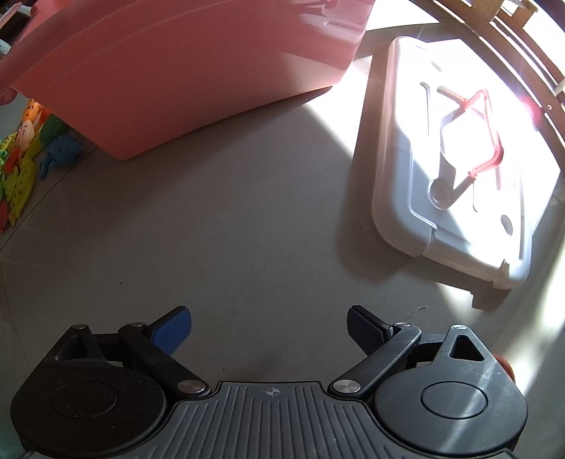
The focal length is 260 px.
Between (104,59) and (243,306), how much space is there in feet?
0.606

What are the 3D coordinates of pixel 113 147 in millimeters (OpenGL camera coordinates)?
(-128, 83, -180)

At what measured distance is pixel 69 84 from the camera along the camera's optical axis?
0.316 ft

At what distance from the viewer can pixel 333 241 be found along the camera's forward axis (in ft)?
0.632

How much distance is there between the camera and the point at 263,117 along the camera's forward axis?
0.213 meters

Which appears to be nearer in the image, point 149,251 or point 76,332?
point 76,332

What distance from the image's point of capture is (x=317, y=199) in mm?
199

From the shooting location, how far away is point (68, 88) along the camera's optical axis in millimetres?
99

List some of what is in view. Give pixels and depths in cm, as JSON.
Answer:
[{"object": "pink bin", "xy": [170, 71], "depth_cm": 13.0}]

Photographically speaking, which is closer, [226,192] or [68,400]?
[68,400]

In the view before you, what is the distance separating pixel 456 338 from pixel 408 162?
15.4 cm

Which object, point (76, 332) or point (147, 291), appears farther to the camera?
point (147, 291)

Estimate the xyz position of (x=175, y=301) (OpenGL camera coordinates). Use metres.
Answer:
(-0.070, -0.040, -0.188)

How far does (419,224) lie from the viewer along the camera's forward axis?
0.563ft

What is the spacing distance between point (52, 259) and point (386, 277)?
0.303m

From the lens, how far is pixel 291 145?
0.680 feet

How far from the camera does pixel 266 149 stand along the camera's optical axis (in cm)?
20.7

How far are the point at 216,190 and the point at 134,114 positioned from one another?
3.49 inches
